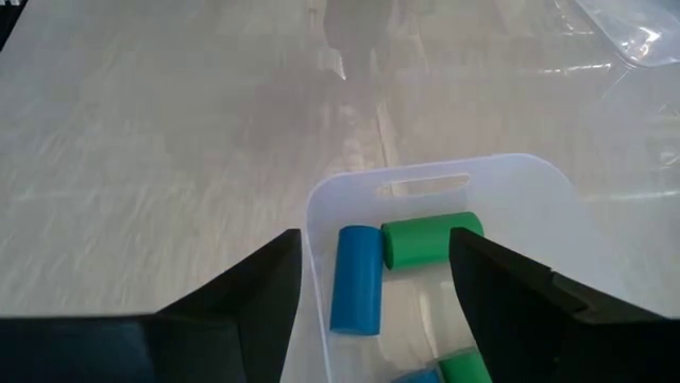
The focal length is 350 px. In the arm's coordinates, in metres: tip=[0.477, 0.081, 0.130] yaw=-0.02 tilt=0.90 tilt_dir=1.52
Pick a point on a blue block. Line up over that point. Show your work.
Blue block: at (357, 285)
Spot straight below the gripper: (351, 313)
Offset right in the image ≈ 0.003 m
Offset up in the image ≈ 0.015 m
Image right, in the arm's axes = (cos(yaw), sin(yaw)) = (cos(-0.02), sin(-0.02)) = (1.000, -0.020)
Image up, in the arm's axes = (-sin(yaw), cos(yaw)) = (0.020, 1.000)
Move = offset right × image right + offset up × image up = 0.003 × (1.000, -0.020) + 0.015 × (0.020, 1.000) = (0.003, 0.015) m
New position = tip + move = (0.477, 0.081) + (0.003, 0.015) = (0.480, 0.096) m
Length of the move = √(0.003² + 0.015²) = 0.015 m
Lined up before the move (within 0.02 m)? 0.015 < 0.02, so yes
